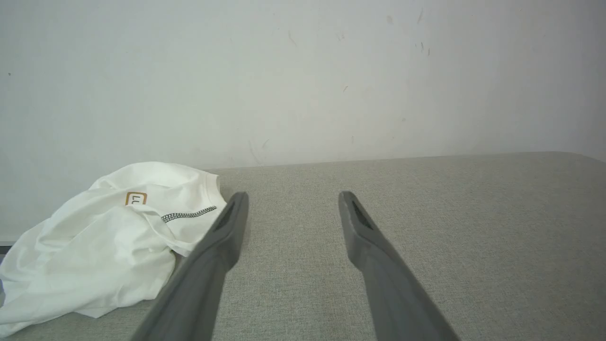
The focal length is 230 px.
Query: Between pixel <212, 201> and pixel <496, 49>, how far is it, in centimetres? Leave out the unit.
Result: 65.8
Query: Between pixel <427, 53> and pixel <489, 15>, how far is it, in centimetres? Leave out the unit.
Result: 14.1
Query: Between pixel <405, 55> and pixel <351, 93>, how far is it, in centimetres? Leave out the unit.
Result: 13.8
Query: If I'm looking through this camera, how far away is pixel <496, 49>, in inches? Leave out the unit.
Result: 19.6
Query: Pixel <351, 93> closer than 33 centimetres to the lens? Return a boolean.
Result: False
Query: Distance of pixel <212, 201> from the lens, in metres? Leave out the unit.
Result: 0.299
